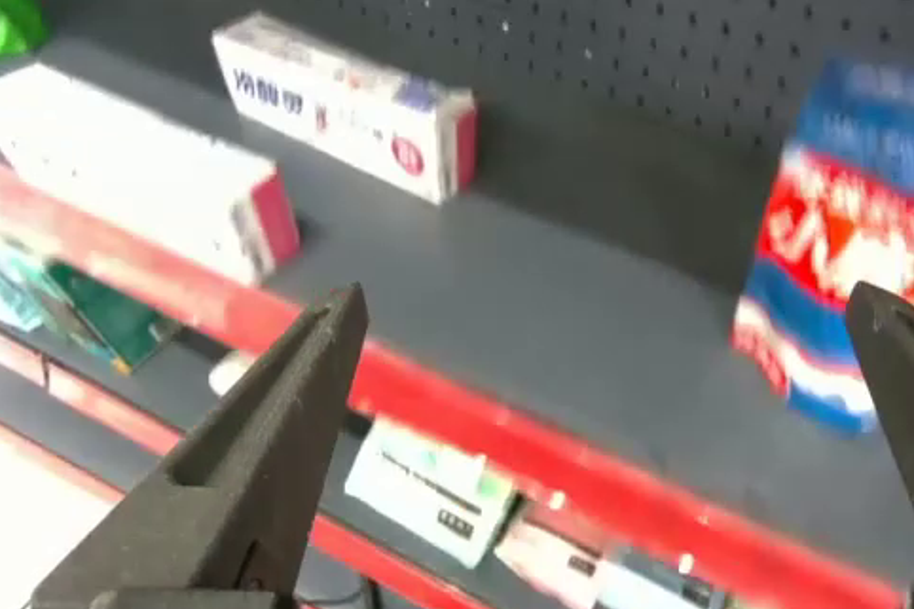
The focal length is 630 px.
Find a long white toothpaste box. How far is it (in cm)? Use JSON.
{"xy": [181, 186], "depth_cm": 32.3}
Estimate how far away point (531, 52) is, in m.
0.525
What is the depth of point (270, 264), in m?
0.360
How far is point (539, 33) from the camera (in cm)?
51.1
